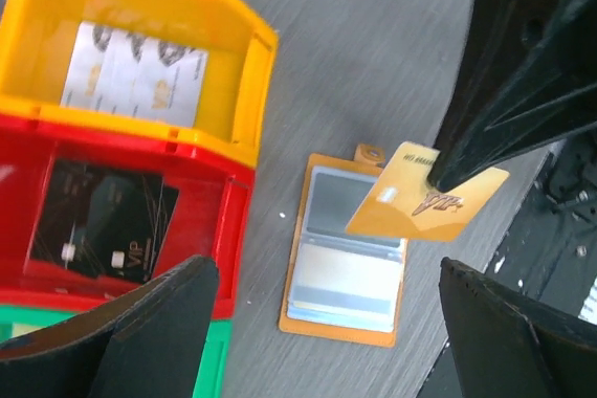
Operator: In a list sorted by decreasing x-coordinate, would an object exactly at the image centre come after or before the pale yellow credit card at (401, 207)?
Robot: after
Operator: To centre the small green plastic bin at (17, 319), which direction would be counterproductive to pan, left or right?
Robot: right
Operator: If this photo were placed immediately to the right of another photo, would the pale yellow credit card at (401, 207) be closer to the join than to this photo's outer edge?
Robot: no
